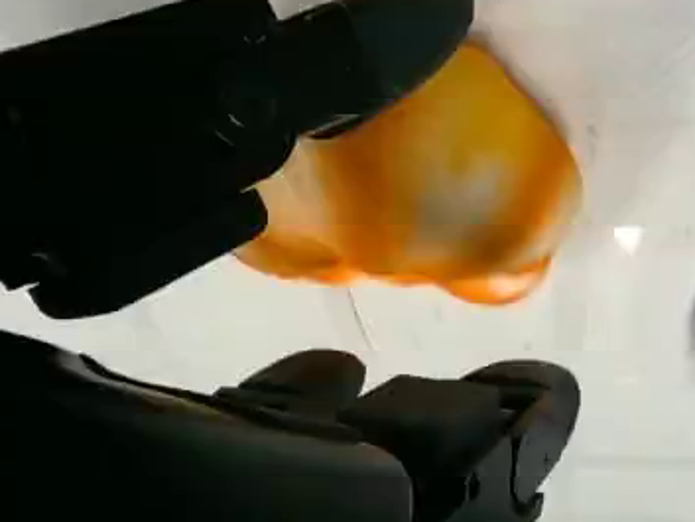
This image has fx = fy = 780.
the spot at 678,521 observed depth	427 mm
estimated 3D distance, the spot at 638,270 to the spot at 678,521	249 mm
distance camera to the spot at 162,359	364 mm
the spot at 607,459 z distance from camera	375 mm
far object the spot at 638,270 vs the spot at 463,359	the spot at 463,359
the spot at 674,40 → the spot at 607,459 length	254 mm
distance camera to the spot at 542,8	180 mm
